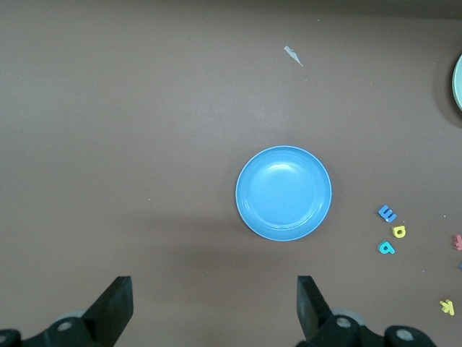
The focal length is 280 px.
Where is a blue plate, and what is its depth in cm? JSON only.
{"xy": [283, 187], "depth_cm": 59.0}
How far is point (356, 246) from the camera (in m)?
0.606
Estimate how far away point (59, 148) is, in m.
0.593
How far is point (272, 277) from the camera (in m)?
0.610
